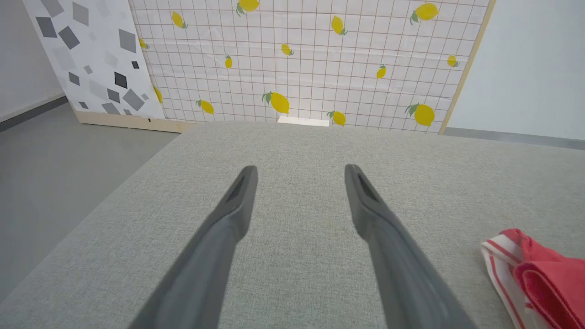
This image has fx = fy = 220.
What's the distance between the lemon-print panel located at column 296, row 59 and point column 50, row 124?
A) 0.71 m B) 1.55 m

B

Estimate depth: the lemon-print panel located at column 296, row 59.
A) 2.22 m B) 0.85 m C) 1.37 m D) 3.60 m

B

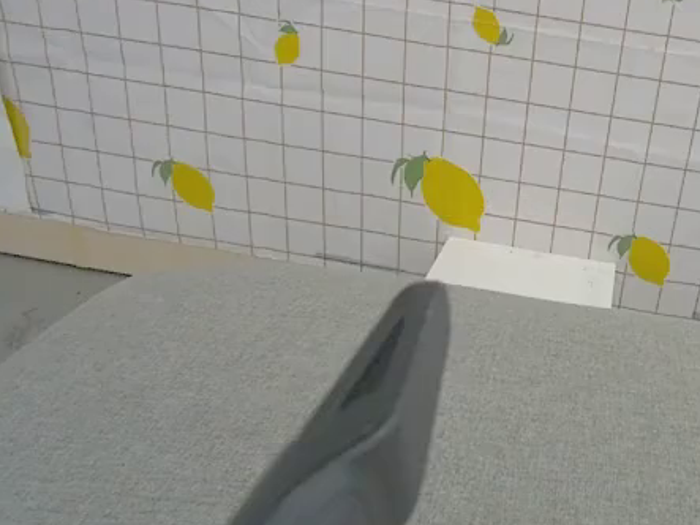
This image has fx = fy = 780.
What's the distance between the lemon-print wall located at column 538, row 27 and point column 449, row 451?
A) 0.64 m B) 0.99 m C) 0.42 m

A

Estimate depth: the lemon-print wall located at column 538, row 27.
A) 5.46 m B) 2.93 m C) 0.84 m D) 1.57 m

C

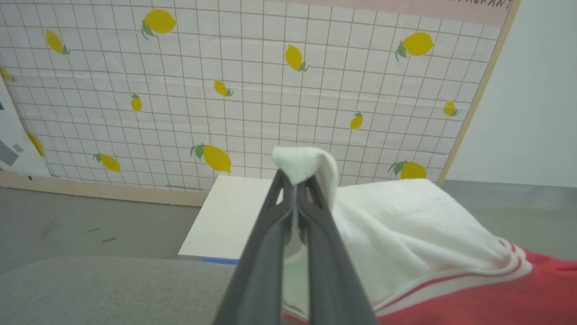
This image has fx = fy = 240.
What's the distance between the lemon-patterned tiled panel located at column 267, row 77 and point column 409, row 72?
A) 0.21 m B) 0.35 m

B

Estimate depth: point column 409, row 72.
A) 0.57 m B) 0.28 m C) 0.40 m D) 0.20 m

A

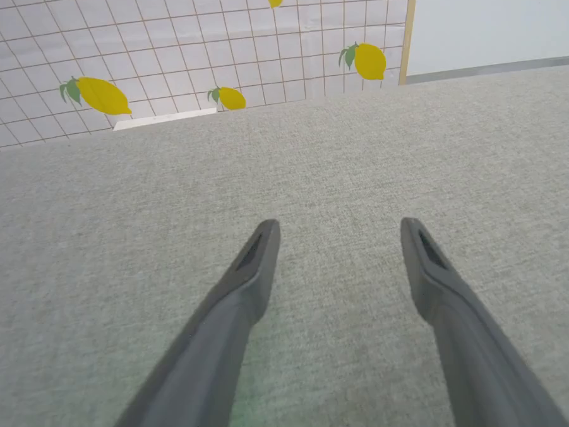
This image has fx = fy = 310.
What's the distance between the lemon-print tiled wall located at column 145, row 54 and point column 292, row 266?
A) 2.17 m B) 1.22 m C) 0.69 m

C

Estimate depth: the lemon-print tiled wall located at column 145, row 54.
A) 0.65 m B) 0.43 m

A

